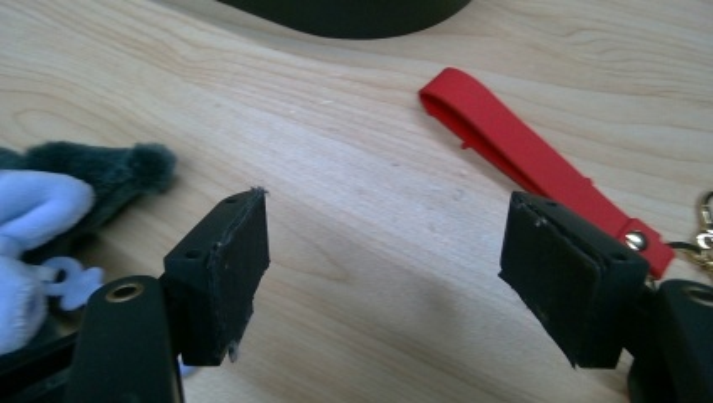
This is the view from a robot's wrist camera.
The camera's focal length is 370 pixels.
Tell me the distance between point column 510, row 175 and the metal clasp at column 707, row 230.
0.075 m
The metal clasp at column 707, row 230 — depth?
0.137 m
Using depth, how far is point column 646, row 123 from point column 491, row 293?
0.106 m
